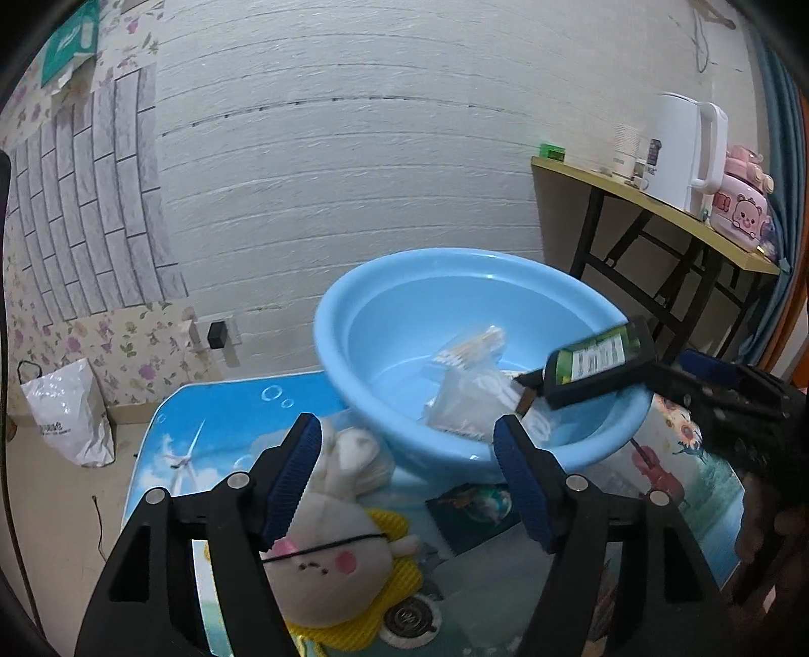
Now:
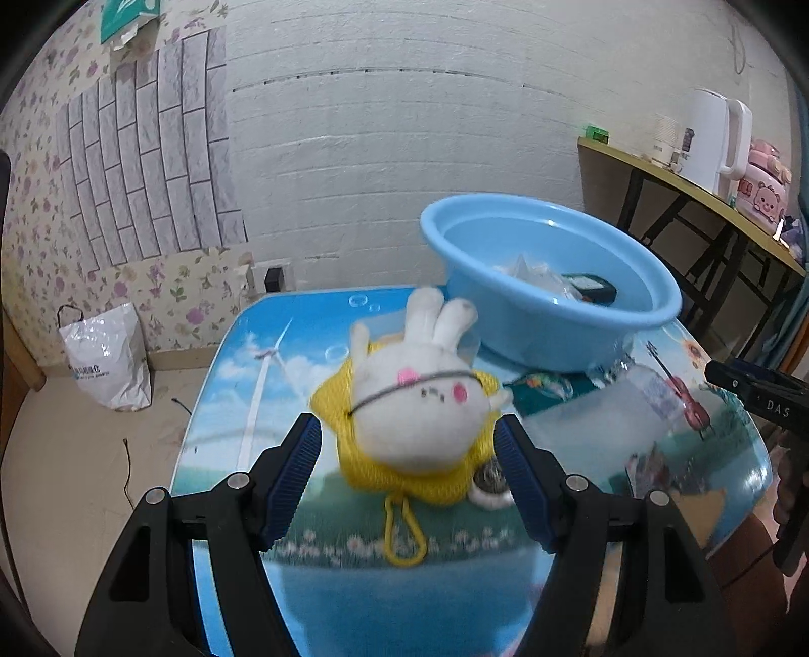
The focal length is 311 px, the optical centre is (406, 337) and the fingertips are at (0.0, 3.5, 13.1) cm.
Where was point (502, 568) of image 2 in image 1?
out of view
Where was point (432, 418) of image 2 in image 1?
[315, 591]
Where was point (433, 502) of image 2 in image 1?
[341, 646]
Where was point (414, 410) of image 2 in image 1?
[294, 585]
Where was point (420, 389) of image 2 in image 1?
[298, 564]
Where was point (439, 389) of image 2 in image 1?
[319, 563]
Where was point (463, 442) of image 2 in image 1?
[362, 601]
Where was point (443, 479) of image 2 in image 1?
[349, 626]
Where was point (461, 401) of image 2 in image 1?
[349, 571]
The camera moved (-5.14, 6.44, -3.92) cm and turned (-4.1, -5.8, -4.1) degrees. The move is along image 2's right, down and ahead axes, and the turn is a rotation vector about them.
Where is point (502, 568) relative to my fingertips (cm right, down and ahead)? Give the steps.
Same point in image 1: out of view, so can't triangulate
Depth ≈ 13.4 cm
Right of the camera ≈ 5.4 cm
Down from the camera ≈ 13.0 cm
Offset = (right, down, depth) − fingertips = (5.4, 13.0, 13.4) − (0.0, 3.5, 13.1) = (5.4, 9.5, 0.3) cm
Would closing now pinch that exact spot? no
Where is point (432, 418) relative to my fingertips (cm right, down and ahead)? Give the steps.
Same point in image 1: (315, 591)
Lens distortion: too large to triangulate
Depth ≈ 15.4 cm
Right of the camera = (x − centre x) × depth ÷ focal length = (432 − 406) × 15.4 ÷ 311 = 1.3 cm
Down from the camera = (y − centre y) × depth ÷ focal length = (418 − 337) × 15.4 ÷ 311 = 4.0 cm
Offset = (right, down, depth) − fingertips = (1.3, 4.0, 15.4) − (0.0, 3.5, 13.1) = (1.3, 0.5, 2.3) cm
Would closing now pinch that exact spot? no
